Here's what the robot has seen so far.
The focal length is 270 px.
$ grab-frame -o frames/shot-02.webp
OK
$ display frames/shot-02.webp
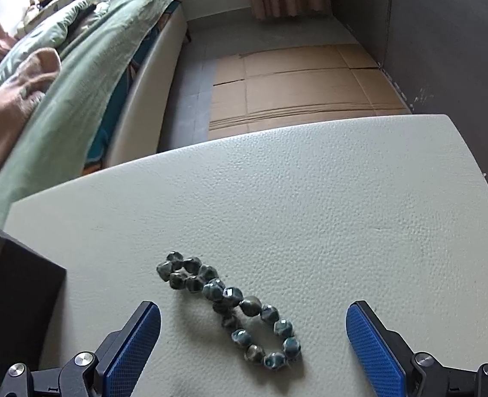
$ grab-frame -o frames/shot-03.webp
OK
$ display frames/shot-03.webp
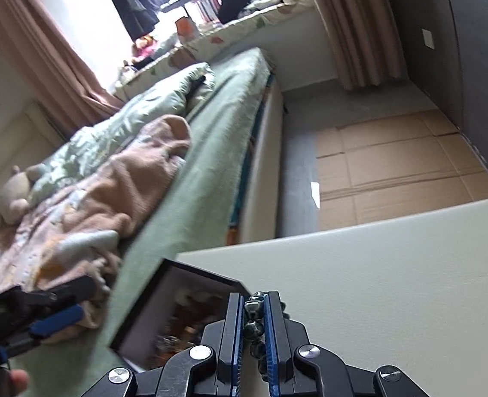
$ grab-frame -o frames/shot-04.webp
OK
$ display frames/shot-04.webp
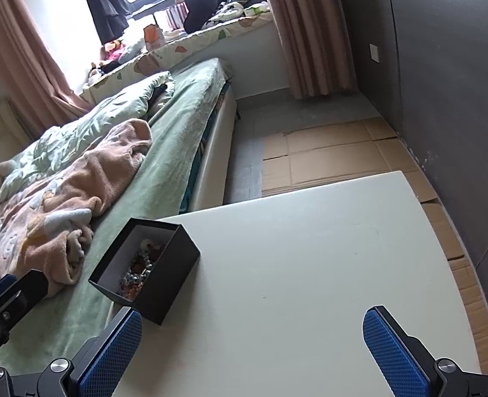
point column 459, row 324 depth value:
17 cm.
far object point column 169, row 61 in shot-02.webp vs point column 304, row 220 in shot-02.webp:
Point column 169, row 61 in shot-02.webp.
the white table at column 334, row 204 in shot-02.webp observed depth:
14 cm.
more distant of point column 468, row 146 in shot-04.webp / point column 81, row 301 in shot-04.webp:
Point column 468, row 146 in shot-04.webp.
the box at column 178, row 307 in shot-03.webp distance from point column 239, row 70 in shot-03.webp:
101 cm.
